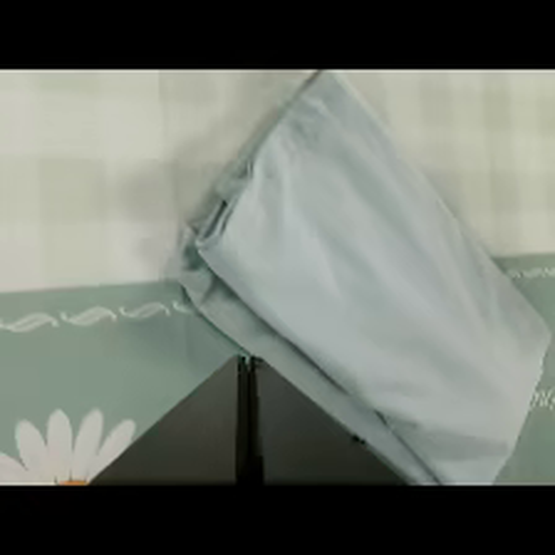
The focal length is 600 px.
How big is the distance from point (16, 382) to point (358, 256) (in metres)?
0.254

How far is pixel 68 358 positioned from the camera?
1.115 ft

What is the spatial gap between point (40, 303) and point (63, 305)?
0.040ft

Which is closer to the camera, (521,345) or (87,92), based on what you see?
(87,92)

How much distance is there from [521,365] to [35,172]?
434mm

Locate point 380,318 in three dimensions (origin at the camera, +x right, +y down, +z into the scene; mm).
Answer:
(93, 24, 454)

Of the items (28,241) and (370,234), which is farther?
(370,234)

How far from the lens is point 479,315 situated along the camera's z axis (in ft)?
1.677

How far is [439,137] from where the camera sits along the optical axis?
0.503 meters

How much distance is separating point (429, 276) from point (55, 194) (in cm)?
29.6

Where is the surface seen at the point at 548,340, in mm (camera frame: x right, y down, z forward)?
(271, 50, 556)

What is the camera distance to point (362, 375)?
0.442m

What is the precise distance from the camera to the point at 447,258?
1.636 feet

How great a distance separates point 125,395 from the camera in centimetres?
35.5

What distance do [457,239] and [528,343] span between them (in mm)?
125

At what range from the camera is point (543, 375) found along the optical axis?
557 millimetres

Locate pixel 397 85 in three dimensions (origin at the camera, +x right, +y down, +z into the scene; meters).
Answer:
(0.112, -0.163, 0.481)

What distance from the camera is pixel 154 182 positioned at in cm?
37.4

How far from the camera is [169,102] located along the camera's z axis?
1.254 feet

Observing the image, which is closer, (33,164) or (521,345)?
(33,164)

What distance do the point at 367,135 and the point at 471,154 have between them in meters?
0.117
